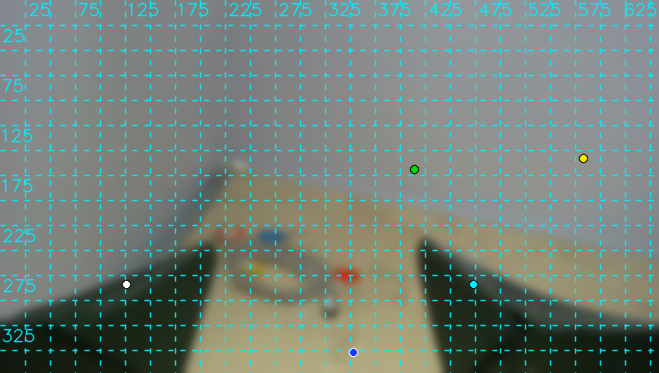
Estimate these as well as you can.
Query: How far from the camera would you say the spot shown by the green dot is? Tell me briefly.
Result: 30.1 inches from the camera.
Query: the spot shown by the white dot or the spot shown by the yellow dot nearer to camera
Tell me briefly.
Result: Going with the spot shown by the white dot.
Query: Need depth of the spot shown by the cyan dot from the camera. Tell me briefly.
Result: Somewhere near 3.7 inches.
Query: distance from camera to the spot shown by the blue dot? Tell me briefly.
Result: It's 17.7 inches away.
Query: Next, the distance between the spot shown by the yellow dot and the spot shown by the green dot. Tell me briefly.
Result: Roughly 14.0 inches in a straight line.
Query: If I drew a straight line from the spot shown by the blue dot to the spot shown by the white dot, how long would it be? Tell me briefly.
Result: Estimated: 16.5 inches.
